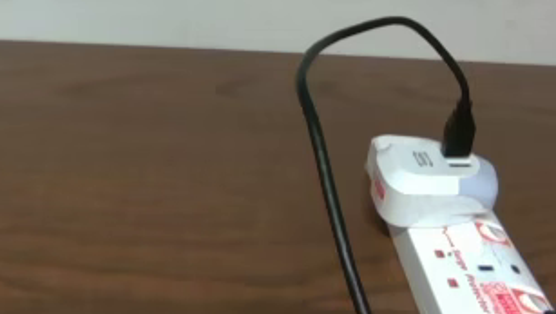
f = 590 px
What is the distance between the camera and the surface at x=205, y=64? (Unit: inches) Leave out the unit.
22.8
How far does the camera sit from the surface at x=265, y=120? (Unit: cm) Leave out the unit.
49.0
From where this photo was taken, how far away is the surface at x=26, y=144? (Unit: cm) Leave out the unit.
43.7
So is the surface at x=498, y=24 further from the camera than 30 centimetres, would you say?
yes
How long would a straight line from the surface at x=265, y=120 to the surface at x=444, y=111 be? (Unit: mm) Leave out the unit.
159
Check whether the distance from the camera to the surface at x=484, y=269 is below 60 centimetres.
yes
